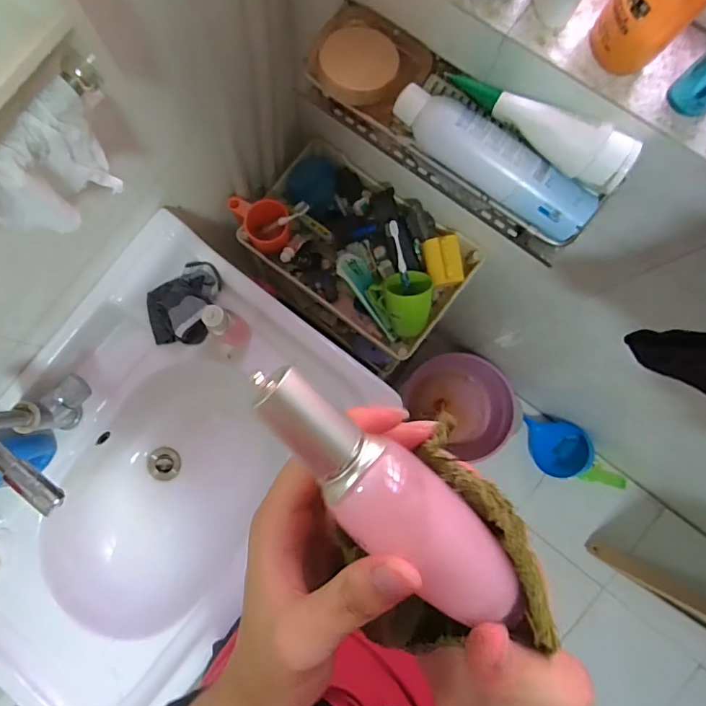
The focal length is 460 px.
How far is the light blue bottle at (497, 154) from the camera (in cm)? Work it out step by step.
Endpoints: (399, 95), (583, 228)
Actual span ≈ 24.4 cm
Span in pixels = √((583 - 399)² + (228 - 95)²) = 227 px
Depth = focal length · actual span / span in pixels = 460 · 24.4 / 227 = 49.4 cm
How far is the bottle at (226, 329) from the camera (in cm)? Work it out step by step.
Endpoints: (202, 309), (247, 343)
Actual span ≈ 8.1 cm
Span in pixels = √((247 - 202)² + (343 - 309)²) = 56 px
Depth = focal length · actual span / span in pixels = 460 · 8.1 / 56 = 66.5 cm
